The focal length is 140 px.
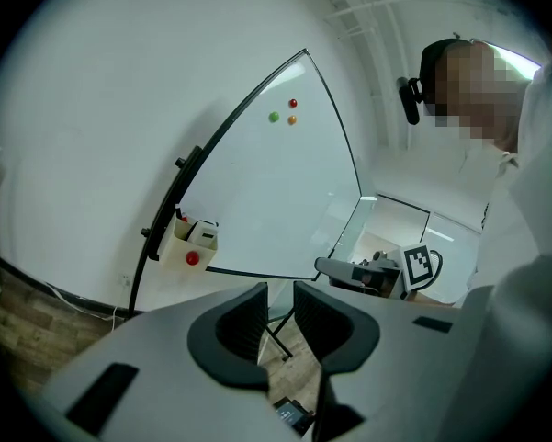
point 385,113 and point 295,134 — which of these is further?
point 385,113

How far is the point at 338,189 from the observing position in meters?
0.818

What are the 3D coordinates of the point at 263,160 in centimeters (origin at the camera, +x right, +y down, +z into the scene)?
(-4.1, -19.4, 42.1)

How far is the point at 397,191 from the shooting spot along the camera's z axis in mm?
1831

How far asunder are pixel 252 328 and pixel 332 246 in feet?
3.806

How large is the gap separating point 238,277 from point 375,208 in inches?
96.58

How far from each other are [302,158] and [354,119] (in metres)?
1.581

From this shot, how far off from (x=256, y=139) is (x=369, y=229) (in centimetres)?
249.6

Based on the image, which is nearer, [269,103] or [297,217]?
[269,103]

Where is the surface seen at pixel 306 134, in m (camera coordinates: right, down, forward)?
(0.120, -0.343, 0.490)

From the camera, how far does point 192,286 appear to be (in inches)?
31.94

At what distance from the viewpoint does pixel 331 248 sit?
1.112m

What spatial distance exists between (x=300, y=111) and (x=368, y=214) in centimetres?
213.8

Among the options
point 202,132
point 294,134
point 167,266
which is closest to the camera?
point 167,266

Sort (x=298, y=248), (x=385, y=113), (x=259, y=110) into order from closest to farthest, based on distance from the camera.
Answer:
(x=259, y=110), (x=298, y=248), (x=385, y=113)

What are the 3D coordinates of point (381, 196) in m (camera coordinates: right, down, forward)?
(1.823, -0.422, 2.034)

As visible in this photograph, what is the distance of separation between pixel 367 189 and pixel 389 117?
133.7cm

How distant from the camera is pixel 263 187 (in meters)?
0.462

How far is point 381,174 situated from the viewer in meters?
2.039

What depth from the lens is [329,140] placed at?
1.935 ft

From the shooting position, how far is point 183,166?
11.08 inches

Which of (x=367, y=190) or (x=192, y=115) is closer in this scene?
(x=192, y=115)

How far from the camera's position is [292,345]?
1.295m
